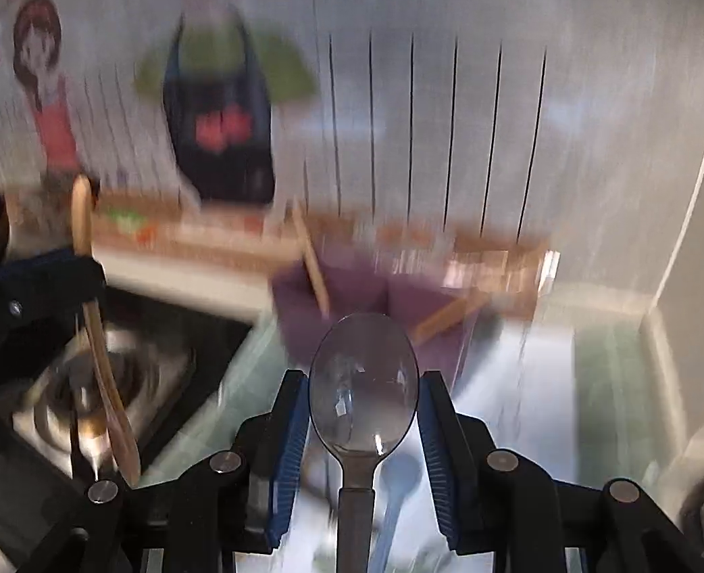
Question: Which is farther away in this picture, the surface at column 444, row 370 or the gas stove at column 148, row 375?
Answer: The gas stove at column 148, row 375 is the farther one.

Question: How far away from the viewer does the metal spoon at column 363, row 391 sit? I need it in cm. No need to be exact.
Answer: I'd say 12 centimeters.

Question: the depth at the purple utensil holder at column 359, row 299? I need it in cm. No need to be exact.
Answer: Depth: 43 centimeters.

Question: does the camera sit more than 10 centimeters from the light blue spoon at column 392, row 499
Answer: yep

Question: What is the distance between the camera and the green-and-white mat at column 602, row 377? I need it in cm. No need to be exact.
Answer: About 38 centimeters from the camera.

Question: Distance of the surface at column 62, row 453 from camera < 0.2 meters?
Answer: nope

